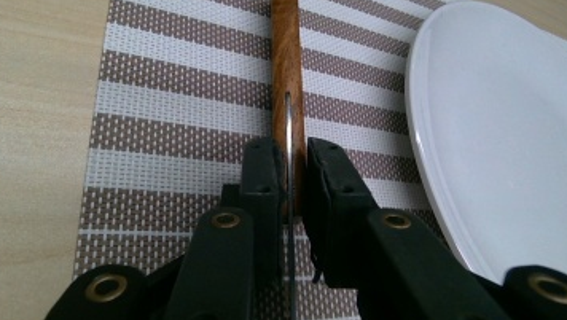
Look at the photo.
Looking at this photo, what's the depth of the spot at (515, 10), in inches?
Looks like 10.6 in.
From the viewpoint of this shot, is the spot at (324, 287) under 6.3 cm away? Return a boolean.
False
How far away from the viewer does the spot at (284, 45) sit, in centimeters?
11.1 cm, roughly.
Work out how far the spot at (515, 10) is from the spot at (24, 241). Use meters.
Best guess: 0.332 m.
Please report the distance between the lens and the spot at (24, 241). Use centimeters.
The spot at (24, 241) sits about 8.0 cm away.
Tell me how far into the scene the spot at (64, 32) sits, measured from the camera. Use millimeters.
I'd estimate 102 mm.
